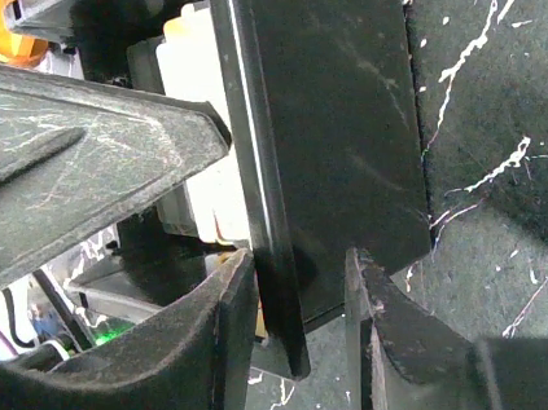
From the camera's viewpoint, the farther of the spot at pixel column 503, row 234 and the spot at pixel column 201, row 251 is the spot at pixel column 201, row 251.
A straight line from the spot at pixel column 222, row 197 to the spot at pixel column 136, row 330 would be 11.8 cm long.
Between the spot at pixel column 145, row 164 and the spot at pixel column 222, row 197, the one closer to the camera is the spot at pixel column 145, row 164.
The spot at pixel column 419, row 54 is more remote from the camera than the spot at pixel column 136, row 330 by 8.9 cm.
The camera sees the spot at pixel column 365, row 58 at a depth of 16.8 cm.
